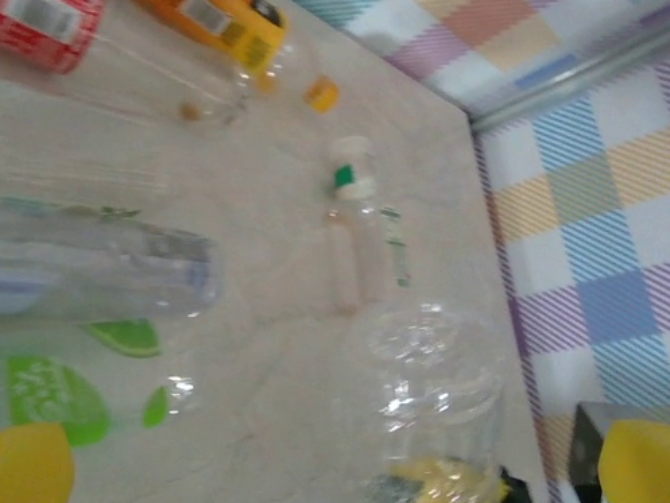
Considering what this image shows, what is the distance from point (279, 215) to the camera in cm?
44.5

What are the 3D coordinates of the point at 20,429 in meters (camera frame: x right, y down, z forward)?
(-0.050, 0.029, 0.084)

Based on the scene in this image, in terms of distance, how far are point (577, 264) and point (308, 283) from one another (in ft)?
1.59

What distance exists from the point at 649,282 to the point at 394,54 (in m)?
0.45

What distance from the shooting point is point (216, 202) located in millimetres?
397

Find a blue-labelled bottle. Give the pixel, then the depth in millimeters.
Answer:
(55, 273), 253 millimeters

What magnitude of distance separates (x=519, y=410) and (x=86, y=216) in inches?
23.30

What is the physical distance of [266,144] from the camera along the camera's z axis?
18.03 inches

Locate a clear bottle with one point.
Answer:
(359, 242)

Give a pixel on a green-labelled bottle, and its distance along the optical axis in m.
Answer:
(42, 397), 0.219 m

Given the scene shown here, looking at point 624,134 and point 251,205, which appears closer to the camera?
point 251,205

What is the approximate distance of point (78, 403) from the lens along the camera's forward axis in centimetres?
22.9

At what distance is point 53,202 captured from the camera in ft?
0.87

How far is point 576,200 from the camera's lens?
77.2 cm

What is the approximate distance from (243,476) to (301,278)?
0.531 ft

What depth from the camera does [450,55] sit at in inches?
27.83

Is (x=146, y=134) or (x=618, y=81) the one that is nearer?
(x=146, y=134)

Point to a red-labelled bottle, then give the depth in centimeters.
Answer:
(42, 6), 27.3 centimeters

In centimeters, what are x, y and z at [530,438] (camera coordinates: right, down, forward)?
(25.2, 24.1, 68.0)

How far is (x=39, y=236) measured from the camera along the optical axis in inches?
9.91

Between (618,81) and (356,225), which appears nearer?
(356,225)
